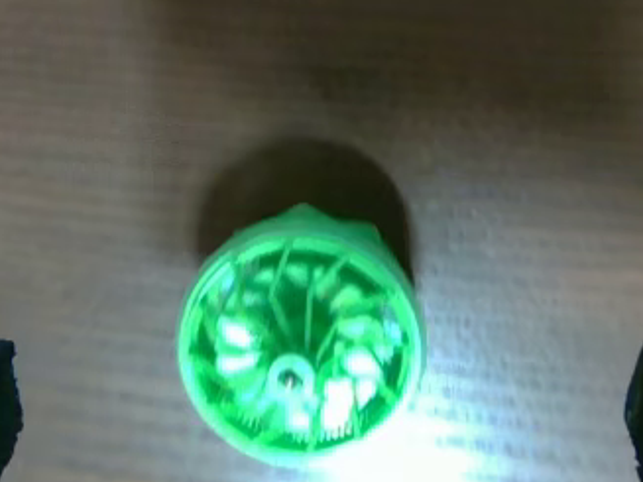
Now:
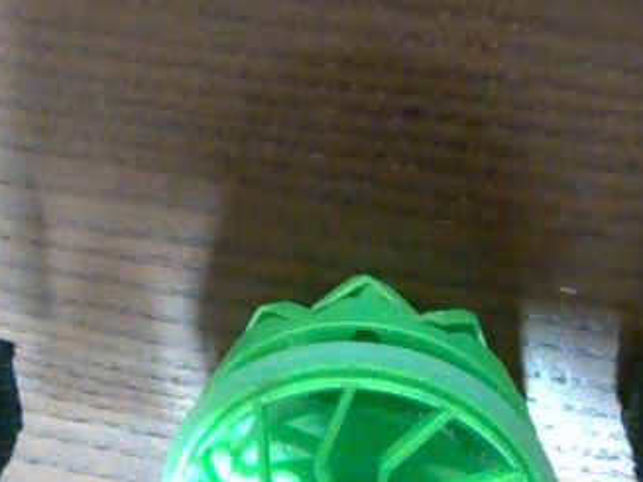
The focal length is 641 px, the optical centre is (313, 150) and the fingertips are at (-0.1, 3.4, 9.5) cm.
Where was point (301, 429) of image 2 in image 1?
[260, 280]
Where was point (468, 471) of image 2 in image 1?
[365, 294]
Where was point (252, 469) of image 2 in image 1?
[233, 311]
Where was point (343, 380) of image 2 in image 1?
[283, 241]
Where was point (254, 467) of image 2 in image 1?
[234, 309]
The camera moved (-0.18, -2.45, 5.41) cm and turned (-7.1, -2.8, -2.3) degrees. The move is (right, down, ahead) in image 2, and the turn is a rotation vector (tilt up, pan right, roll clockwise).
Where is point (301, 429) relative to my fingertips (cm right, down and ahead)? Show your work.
Match in image 1: (260, 280)
Lens distortion: small
With the camera's turn undone = (260, 280) rotated by (7.1, 2.8, 2.3) degrees = (289, 197)
Disparity in y = 197 - 429 = -232 px
Pixels from centre = 197 - 150 = 47 px
Depth = (focal length × move down - pixels from centre × move ahead) / disparity = (641 × (-2.45) - 47 × 5.41) / (-232) = (-1570.45 - 254.27) / (-232) = -1824.72 / (-232) = 7.9 cm
Right of the camera = (x - centre x) × depth / focal length = (301 - 313) × 7.9 / 641 = -0.1 cm
Down from the camera = (y - centre y) × depth / focal length = (429 - 150) × 7.9 / 641 = 3.4 cm
Offset = (right, down, depth) - fingertips = (-0.1, 3.4, 7.9) - (-0.1, 3.4, 9.5) = (0.0, 0.0, -1.6) cm
Between the fingers? yes
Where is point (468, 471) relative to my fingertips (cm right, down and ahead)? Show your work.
Match in image 1: (365, 294)
Lens distortion: small
With the camera's turn undone = (365, 294) rotated by (7.1, 2.8, 2.3) degrees = (391, 215)
Disparity in y = 215 - 471 = -256 px
Pixels from centre = 215 - 150 = 65 px
Depth = (focal length × move down - pixels from centre × move ahead) / disparity = (641 × (-2.45) - 65 × 5.41) / (-256) = (-1570.45 - 351.65) / (-256) = -1922.1 / (-256) = 7.5 cm
Right of the camera = (x - centre x) × depth / focal length = (468 - 313) × 7.5 / 641 = 1.8 cm
Down from the camera = (y - centre y) × depth / focal length = (471 - 150) × 7.5 / 641 = 3.8 cm
Offset = (right, down, depth) - fingertips = (1.8, 3.8, 7.5) - (-0.1, 3.4, 9.5) = (1.9, 0.4, -2.0) cm
Between the fingers? yes
